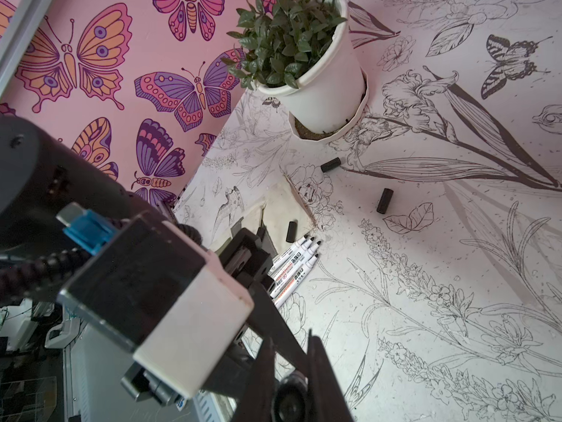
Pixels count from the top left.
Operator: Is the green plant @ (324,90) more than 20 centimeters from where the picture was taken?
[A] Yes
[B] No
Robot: [A] Yes
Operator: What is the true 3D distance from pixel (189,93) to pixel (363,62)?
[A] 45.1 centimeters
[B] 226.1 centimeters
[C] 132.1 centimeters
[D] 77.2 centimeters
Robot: [A] 45.1 centimeters
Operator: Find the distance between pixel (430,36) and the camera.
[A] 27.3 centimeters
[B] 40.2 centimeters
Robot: [B] 40.2 centimeters
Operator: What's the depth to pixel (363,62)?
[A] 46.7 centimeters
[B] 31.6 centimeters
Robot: [A] 46.7 centimeters
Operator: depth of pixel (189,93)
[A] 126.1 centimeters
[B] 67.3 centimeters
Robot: [B] 67.3 centimeters
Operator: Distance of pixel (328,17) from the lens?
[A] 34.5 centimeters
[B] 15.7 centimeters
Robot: [A] 34.5 centimeters
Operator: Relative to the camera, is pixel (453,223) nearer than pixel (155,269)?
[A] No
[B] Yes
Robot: [A] No
